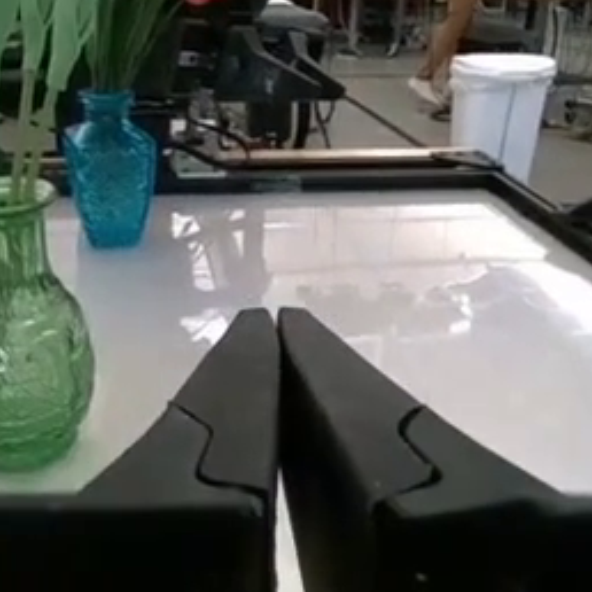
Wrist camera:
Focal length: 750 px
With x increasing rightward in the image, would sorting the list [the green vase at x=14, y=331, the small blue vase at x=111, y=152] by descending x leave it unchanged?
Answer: no
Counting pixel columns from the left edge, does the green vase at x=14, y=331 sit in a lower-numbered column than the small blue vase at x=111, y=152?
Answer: yes
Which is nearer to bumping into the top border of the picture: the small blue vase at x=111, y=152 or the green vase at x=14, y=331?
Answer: the small blue vase
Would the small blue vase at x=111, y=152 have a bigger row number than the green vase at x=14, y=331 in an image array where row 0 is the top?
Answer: no
